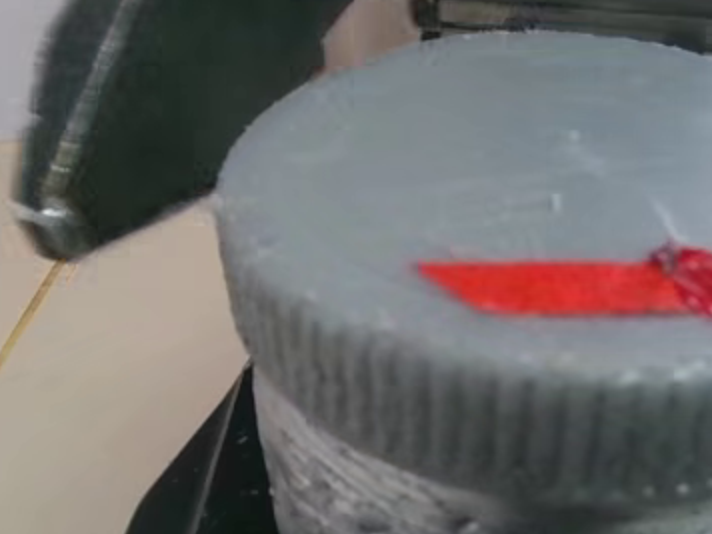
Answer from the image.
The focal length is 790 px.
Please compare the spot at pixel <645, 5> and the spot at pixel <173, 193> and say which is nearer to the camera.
the spot at pixel <173, 193>
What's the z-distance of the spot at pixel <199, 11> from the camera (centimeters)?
7.0 centimeters
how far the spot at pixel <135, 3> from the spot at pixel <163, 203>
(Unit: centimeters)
1.6 centimeters
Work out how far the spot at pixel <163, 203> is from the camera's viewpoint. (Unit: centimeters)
6.8 centimeters
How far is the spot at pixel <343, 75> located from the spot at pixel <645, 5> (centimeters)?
5.2 centimeters
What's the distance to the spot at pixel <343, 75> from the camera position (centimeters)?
6.6 centimeters
